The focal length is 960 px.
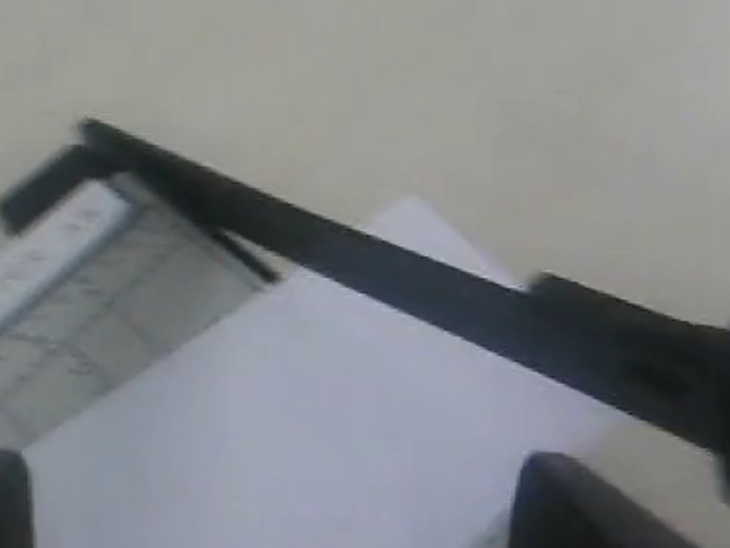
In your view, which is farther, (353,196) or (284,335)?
(353,196)

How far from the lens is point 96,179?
337 mm

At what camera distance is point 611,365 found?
0.767ft

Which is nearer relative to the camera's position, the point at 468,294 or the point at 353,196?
the point at 468,294

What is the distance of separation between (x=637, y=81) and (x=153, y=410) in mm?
257

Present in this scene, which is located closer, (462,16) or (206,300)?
(206,300)

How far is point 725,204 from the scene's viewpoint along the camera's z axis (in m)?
0.40

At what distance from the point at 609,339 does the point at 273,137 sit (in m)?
0.21

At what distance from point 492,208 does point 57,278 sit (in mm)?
172

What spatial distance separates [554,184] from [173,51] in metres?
0.17

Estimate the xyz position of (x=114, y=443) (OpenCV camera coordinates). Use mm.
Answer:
(-78, 53, 293)

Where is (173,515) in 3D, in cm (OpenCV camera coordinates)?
(-5.7, 7.3, 28.4)

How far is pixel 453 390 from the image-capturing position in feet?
1.04

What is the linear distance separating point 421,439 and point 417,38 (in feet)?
0.67

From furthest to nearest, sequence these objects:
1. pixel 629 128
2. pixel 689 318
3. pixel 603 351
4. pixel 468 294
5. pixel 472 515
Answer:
pixel 629 128 > pixel 689 318 > pixel 472 515 > pixel 468 294 > pixel 603 351

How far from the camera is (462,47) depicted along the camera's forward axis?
0.43 meters

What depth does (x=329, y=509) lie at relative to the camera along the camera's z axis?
0.951ft

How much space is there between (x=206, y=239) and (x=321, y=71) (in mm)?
121

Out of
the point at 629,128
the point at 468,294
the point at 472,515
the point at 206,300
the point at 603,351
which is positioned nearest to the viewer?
the point at 603,351

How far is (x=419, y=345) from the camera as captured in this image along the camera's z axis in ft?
1.07

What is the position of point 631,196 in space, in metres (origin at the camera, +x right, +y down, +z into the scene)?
(0.106, -0.031, 0.398)

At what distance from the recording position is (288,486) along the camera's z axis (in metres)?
0.29

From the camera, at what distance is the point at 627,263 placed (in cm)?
38.1
